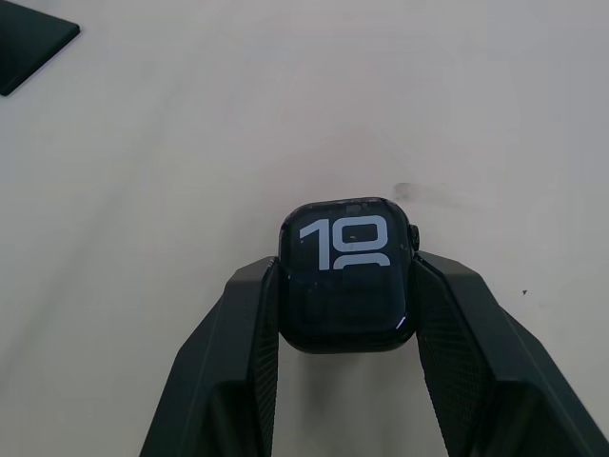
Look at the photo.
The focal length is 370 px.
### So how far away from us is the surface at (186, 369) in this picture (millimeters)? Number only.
61

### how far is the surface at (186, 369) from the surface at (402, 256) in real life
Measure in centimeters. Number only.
6

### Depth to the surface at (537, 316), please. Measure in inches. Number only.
4

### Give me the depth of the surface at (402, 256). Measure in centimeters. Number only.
9

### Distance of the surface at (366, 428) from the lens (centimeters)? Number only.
9

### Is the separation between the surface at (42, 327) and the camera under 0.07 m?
No.

